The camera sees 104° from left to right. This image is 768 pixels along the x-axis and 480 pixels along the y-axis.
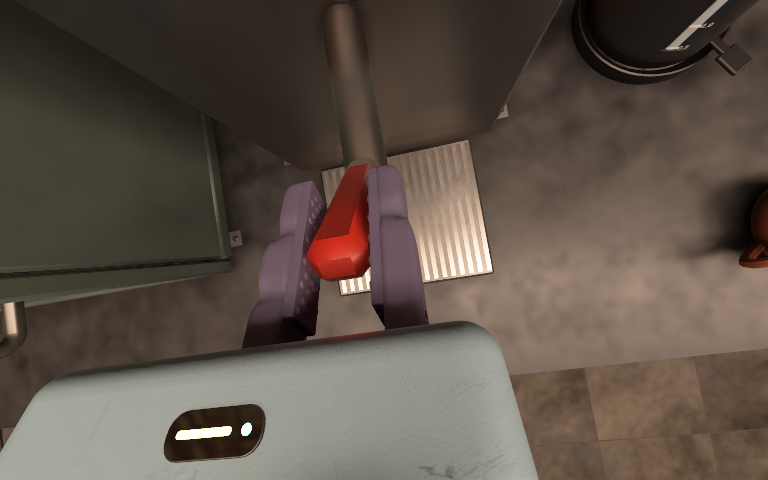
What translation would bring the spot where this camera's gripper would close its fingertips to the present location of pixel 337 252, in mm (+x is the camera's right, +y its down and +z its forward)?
(-8, 25, -29)

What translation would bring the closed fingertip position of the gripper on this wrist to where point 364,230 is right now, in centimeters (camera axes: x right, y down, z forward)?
(-0.1, 1.9, -2.0)

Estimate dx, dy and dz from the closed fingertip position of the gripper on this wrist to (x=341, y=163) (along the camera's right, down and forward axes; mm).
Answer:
(-60, -96, 343)

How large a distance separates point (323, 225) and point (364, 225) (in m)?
0.013

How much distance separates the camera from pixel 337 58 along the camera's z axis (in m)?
0.169

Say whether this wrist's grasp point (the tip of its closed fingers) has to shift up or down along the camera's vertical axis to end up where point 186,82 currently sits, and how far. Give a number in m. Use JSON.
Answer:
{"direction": "up", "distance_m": 0.090}

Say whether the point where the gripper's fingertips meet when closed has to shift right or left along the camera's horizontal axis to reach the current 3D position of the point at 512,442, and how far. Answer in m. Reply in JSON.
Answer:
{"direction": "right", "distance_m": 0.024}

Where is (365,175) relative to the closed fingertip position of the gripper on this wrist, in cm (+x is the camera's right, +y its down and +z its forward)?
(-0.3, -0.8, 2.0)

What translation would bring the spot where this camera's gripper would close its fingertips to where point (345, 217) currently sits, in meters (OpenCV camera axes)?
(-0.008, 0.014, -0.017)

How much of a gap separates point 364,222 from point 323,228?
0.014 metres

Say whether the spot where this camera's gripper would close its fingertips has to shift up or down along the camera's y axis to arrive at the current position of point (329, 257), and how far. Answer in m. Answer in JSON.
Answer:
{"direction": "down", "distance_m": 0.027}

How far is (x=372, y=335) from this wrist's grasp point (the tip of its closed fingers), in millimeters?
70

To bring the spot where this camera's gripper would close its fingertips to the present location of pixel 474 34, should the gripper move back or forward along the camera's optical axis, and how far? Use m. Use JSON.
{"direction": "forward", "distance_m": 0.097}

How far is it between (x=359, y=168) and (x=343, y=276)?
73mm

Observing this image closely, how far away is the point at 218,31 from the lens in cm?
17.4

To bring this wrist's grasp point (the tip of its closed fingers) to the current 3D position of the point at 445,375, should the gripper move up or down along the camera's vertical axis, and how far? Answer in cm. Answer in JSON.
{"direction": "down", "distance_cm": 4.5}

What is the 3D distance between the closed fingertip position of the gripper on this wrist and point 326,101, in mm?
189

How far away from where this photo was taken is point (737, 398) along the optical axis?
111.5 centimetres

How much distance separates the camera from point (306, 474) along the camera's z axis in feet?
0.153

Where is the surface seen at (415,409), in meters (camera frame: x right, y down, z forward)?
(0.005, 0.028, 0.049)
